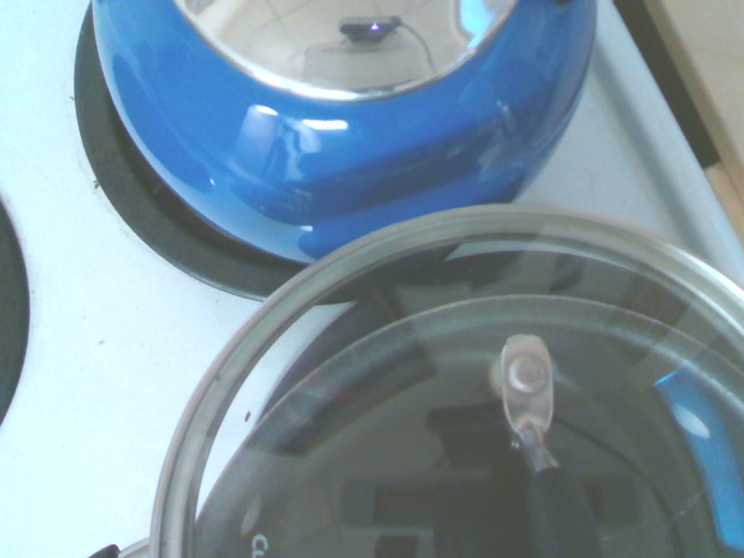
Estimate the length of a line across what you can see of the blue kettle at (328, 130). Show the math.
Physical span ≈ 13.0 cm
Edges: (128, 130), (563, 130)
Span in the image = 563 - 128 = 435 px
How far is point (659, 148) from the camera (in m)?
0.305
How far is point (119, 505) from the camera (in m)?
0.280
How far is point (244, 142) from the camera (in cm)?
19.1
